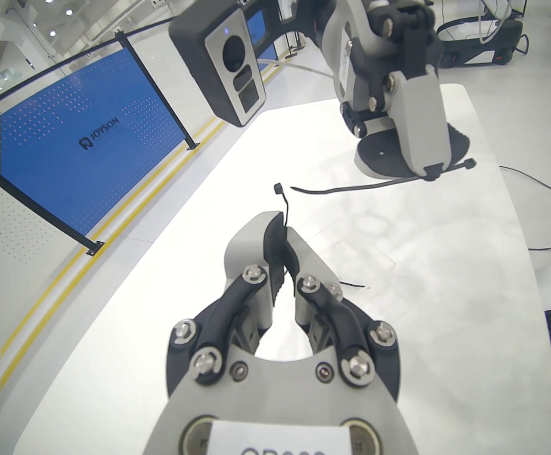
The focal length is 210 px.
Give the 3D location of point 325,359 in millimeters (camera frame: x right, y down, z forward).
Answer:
(14, 41, 63)

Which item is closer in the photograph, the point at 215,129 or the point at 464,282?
the point at 464,282

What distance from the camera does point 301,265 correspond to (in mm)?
102

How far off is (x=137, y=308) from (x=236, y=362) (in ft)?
1.18

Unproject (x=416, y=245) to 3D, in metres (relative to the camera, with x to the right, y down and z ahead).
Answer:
(0.177, 0.023, 0.262)

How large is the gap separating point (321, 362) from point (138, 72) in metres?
2.62

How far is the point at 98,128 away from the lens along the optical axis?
1.60 metres

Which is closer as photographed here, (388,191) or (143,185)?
(388,191)

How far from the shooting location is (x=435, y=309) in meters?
0.21

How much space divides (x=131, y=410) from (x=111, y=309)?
17.8 cm

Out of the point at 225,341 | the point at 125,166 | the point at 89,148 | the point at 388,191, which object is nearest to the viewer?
the point at 225,341

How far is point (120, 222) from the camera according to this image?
5.991 ft

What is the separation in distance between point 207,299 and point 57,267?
205.6 centimetres

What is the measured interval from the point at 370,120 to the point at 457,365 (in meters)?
0.23

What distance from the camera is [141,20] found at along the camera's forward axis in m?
2.81

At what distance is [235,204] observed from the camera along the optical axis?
1.396ft

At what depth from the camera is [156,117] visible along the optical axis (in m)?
2.01

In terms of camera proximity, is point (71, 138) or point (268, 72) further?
point (268, 72)

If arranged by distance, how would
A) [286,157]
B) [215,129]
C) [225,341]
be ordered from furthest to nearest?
[215,129] → [286,157] → [225,341]

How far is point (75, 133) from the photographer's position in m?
1.47

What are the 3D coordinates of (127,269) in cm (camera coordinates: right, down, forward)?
(-107.0, 29.5, 140.9)

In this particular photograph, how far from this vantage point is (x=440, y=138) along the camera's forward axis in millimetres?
108

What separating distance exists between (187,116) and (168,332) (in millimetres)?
2679
